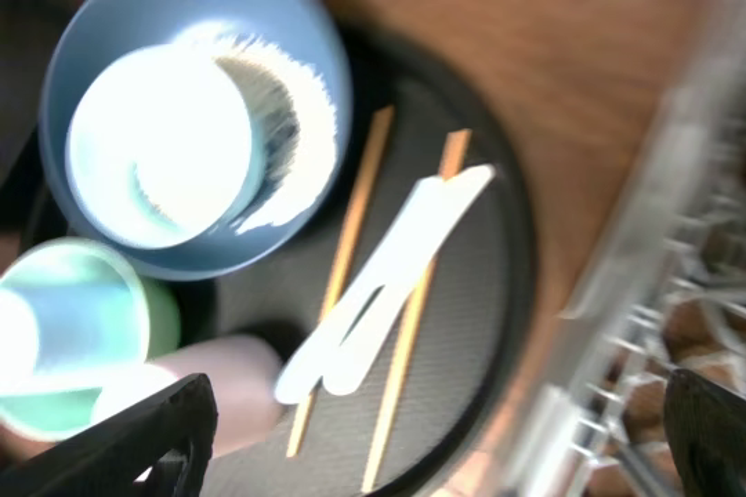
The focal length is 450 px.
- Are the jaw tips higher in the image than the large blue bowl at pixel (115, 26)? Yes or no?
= no
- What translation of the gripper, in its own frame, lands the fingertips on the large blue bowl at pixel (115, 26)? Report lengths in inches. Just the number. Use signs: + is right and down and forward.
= [-8.4, -3.2, 9.9]
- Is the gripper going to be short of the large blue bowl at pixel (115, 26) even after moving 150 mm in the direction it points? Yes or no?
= yes
